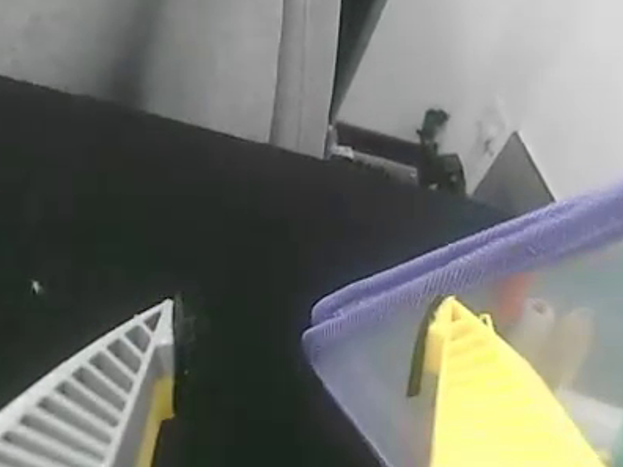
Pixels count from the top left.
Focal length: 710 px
Say the depth of the spot at pixel <337, 260>. (Unit: millimeters)
Estimated at 452 mm.
Let me know the depth of the spot at pixel <148, 123>. (Unit: millimeters)
About 495 mm from the camera.
How much is the distance from the spot at pixel <227, 150> to the spot at pixel <148, 123>? (Unit: millimeters)
Around 59 mm, point to point.
Determine whether the spot at pixel <162, 364> or the spot at pixel <282, 252> is closer to the camera.
The spot at pixel <162, 364> is closer.
Which object, the spot at pixel <293, 14> or the spot at pixel <271, 280>, has more distance to the camera?
My answer is the spot at pixel <293, 14>.
